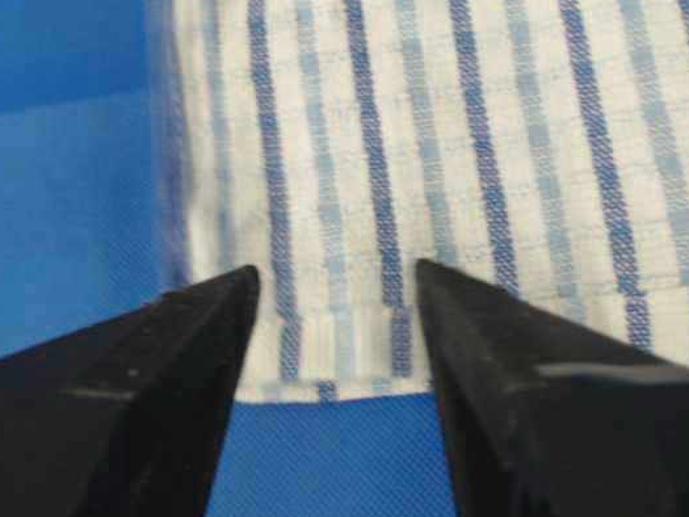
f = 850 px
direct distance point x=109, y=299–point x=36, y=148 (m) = 0.05
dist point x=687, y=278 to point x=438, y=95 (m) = 0.07
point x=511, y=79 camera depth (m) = 0.20
